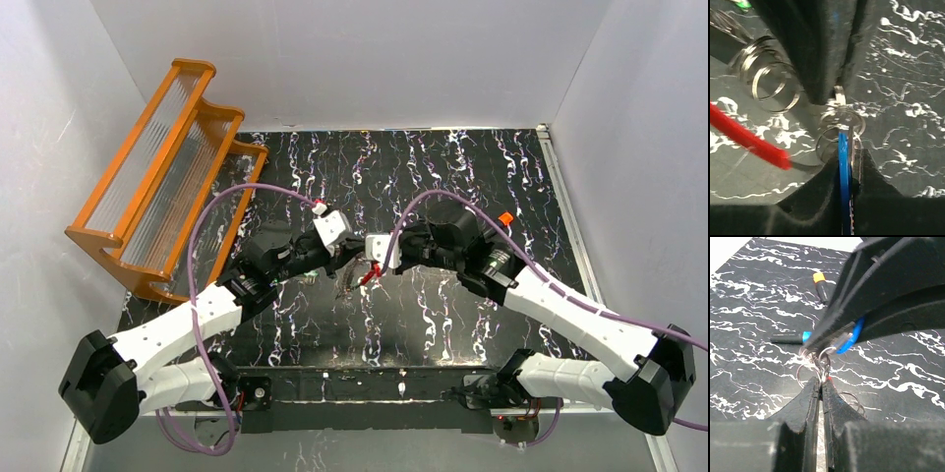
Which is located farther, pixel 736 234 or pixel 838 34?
pixel 838 34

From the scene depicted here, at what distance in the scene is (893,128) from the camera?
476 millimetres

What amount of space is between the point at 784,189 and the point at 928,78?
1.110 feet

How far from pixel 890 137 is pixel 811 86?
1.210 ft

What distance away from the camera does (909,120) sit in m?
0.50

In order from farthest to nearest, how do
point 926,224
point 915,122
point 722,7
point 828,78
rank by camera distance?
point 915,122, point 722,7, point 828,78, point 926,224

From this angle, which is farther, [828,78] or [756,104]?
[756,104]

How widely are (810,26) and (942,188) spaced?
0.54 meters

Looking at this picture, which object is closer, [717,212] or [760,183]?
[717,212]

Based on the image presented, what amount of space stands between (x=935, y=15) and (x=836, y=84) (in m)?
0.51

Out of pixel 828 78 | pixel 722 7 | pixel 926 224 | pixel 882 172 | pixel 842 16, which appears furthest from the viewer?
pixel 882 172

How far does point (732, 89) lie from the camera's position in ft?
1.09

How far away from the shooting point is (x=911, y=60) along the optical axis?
507 mm

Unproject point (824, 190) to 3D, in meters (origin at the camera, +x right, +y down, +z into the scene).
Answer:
(-0.001, 0.022, 0.090)

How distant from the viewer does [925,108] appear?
0.53 metres

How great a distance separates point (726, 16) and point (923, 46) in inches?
13.79

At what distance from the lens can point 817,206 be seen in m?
0.08

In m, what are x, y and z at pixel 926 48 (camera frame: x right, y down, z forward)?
(0.184, -0.130, 0.533)

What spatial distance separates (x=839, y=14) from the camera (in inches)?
3.51

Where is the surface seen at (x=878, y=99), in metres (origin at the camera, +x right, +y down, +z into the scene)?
(0.081, -0.029, 0.457)

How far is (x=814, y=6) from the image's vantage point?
0.09 metres

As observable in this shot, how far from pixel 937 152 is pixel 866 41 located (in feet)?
1.60

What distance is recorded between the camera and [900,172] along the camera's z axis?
1.582 ft
